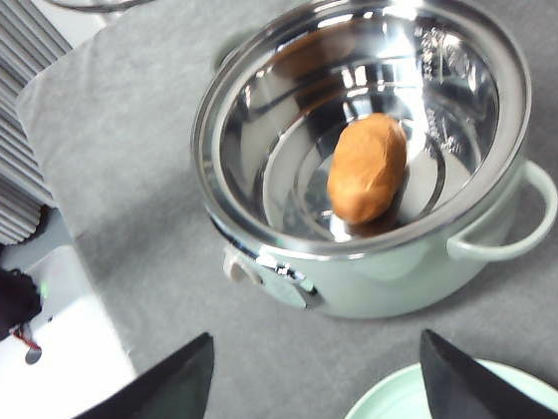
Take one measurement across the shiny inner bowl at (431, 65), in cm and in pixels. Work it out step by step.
True size ≈ 23.5 cm
Edges: (197, 154), (526, 78)
Size in pixels = √((526 - 197)² + (154 - 78)²) = 338 px
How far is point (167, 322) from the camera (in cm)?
43.9
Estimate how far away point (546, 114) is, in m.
0.43
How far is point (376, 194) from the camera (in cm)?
33.5
